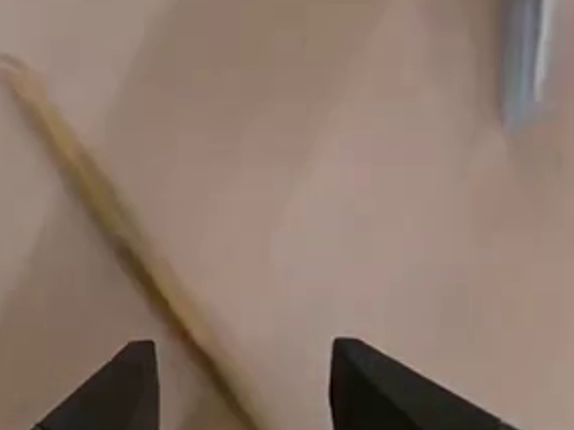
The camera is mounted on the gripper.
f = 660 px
Could you estimate how far the thin gold utensil near (116, 230) is from the camera? (in mm) 147
Please report the distance between the lens and pixel (287, 284). (in mm) 158
distance from the thin gold utensil near (116, 230) to pixel (19, 228)? (in mm) 22
What is the Euclidean distance between pixel (136, 213) and pixel (226, 242)? (in mm) 22
What's nearer the camera in this picture, pixel (128, 63) or pixel (489, 33)? pixel (128, 63)
what is distance of pixel (19, 228) to the camera
(in mm) 140
